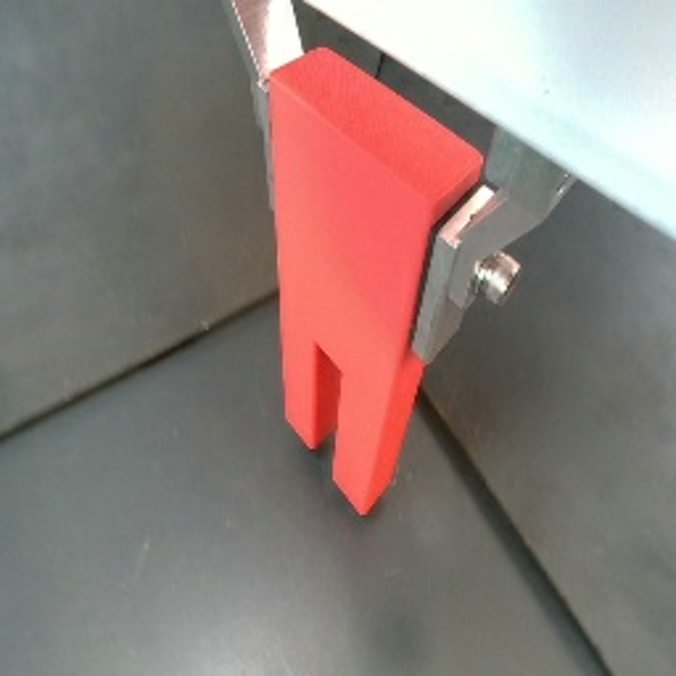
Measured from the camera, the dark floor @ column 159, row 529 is 228 millimetres away.
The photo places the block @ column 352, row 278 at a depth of 139 millimetres.
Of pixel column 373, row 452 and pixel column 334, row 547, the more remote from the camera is pixel column 334, row 547.
